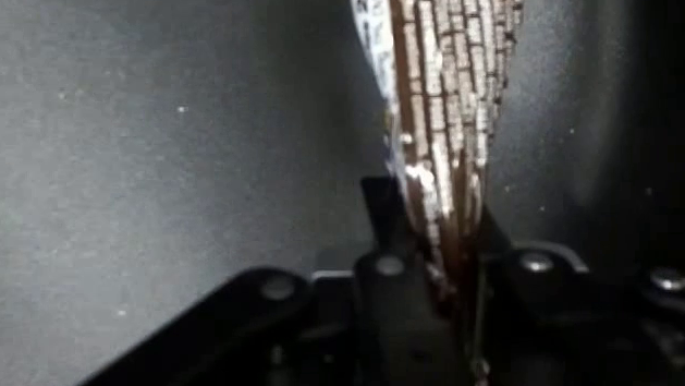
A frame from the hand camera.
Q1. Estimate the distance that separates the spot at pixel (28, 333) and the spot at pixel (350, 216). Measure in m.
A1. About 0.092 metres, straight-line.

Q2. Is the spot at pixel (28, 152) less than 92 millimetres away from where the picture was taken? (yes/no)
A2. no

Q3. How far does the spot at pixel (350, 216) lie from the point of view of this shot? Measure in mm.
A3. 210 millimetres or so.

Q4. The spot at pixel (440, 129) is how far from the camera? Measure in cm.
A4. Roughly 13.8 centimetres.

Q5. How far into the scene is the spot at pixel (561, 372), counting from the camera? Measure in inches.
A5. It's 4.2 inches away.

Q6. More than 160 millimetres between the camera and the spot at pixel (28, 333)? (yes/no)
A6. yes

